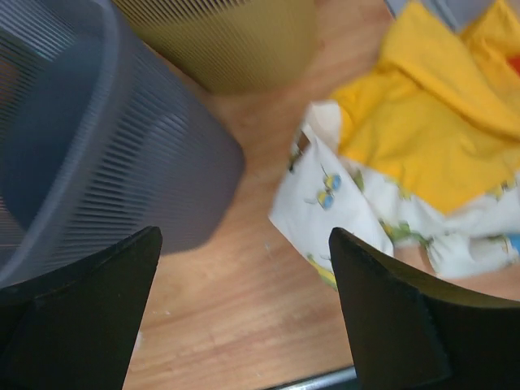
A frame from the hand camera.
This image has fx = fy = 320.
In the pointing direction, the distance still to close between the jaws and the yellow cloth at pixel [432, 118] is 20.3 centimeters.
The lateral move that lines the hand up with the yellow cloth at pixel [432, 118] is 19.8 centimeters to the right.
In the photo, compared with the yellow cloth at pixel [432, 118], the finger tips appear lower.
